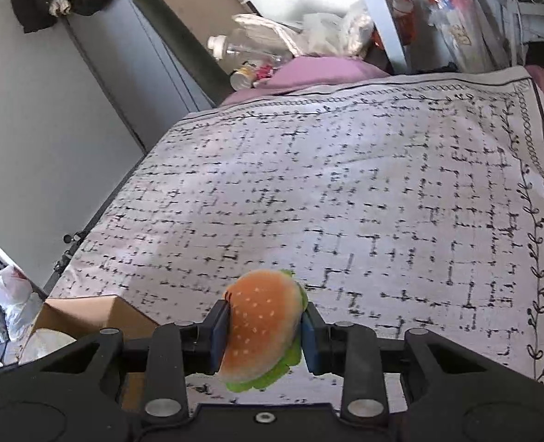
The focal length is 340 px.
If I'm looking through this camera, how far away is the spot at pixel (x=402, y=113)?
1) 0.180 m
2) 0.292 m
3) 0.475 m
3)
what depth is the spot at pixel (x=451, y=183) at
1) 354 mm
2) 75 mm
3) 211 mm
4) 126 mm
1)
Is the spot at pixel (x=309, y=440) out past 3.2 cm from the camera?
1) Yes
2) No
1)
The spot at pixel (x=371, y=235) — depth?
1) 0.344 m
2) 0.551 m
1)
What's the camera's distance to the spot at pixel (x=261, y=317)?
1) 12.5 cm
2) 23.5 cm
1)
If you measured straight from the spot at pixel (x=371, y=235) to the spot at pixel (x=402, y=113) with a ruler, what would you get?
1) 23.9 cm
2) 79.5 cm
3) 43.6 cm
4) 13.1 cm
1)
